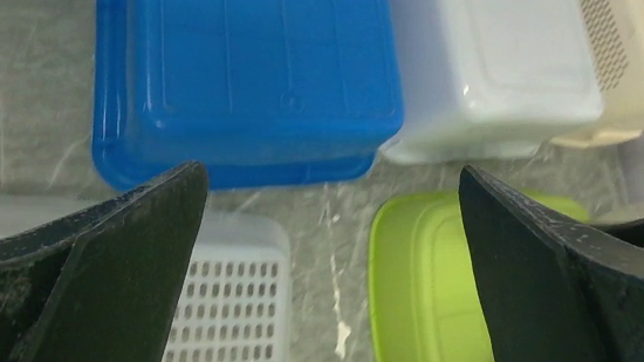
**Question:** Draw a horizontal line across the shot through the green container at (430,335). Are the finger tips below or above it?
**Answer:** above

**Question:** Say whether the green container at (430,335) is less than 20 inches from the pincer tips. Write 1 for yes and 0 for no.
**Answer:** 1

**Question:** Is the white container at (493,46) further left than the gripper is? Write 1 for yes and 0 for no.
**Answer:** 0

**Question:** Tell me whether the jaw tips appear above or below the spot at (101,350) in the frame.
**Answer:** above

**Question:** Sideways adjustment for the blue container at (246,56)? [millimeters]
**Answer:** left: 94 millimeters

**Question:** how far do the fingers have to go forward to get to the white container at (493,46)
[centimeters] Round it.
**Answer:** 33 centimeters

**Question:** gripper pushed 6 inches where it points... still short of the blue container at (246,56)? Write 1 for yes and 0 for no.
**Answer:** 1

